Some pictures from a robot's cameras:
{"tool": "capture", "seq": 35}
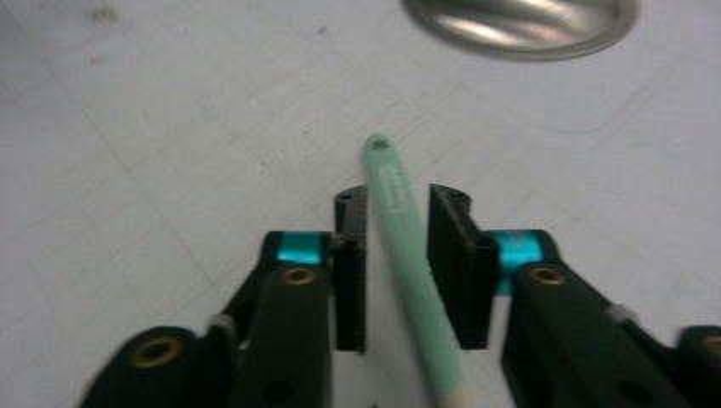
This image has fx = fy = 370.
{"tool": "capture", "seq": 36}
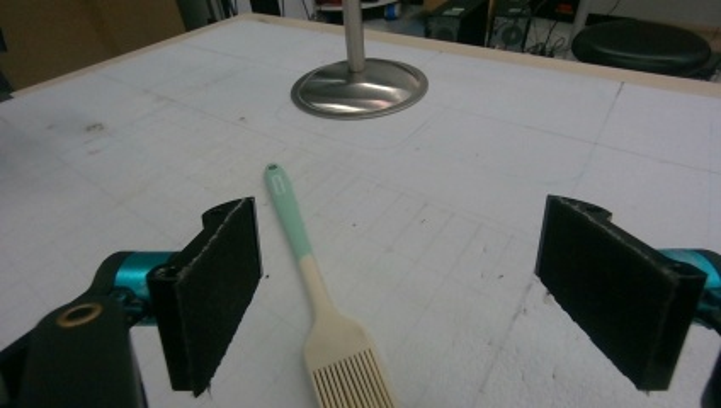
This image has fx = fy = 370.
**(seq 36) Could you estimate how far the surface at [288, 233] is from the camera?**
The surface at [288, 233] is at a depth of 238 millimeters.

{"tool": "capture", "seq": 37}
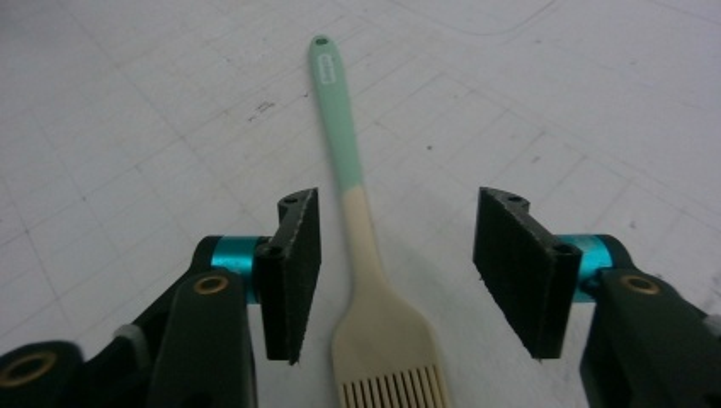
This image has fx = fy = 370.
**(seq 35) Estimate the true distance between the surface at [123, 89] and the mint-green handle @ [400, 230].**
The segment joining the surface at [123, 89] and the mint-green handle @ [400, 230] has a length of 177 millimeters.

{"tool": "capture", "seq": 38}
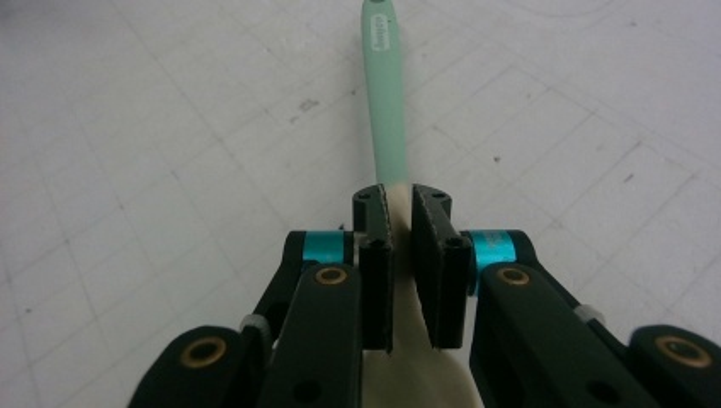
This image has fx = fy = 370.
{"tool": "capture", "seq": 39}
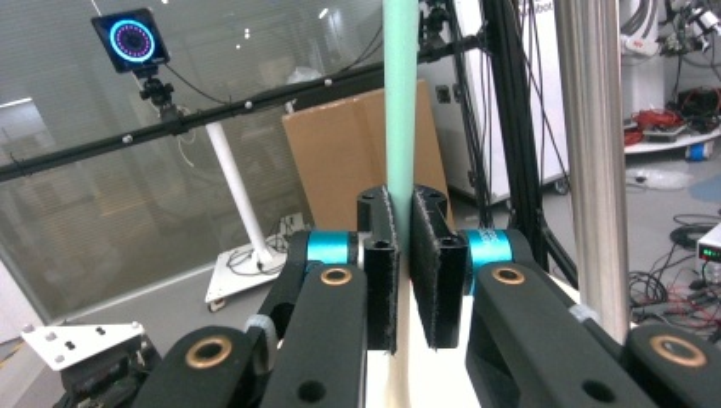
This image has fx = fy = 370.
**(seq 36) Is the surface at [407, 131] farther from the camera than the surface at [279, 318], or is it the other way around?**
As for the surface at [407, 131] and the surface at [279, 318], the farther away is the surface at [407, 131].

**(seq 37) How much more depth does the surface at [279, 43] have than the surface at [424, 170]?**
Relative to the surface at [424, 170], the surface at [279, 43] is further back by 56 millimeters.

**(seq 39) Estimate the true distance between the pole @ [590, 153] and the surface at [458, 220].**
The vector from the pole @ [590, 153] to the surface at [458, 220] has a length of 2275 millimeters.

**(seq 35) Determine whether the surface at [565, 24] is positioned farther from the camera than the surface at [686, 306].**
yes

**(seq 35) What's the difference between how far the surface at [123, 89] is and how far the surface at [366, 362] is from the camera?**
With the surface at [366, 362] set to zero depth, the surface at [123, 89] sits at 87 millimeters.

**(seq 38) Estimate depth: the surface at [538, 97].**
Relative to the camera, the surface at [538, 97] sits at a depth of 148 millimeters.

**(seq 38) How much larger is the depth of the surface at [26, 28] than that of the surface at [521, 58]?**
From the camera, the surface at [26, 28] is more distant than the surface at [521, 58] by 67 millimeters.

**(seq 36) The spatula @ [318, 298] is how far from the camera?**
The depth of the spatula @ [318, 298] is 199 millimeters.

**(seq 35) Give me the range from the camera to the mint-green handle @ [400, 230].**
From where the picture was taken, the mint-green handle @ [400, 230] is about 143 millimeters away.

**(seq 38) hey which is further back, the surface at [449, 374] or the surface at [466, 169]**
As for the surface at [449, 374] and the surface at [466, 169], the farther away is the surface at [466, 169].

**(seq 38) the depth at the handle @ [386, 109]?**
The handle @ [386, 109] is at a depth of 147 millimeters.

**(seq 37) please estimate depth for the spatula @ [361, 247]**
The distance from the camera to the spatula @ [361, 247] is 134 millimeters.

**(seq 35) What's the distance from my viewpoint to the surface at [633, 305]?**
Looking through the camera, the surface at [633, 305] is about 123 millimeters away.

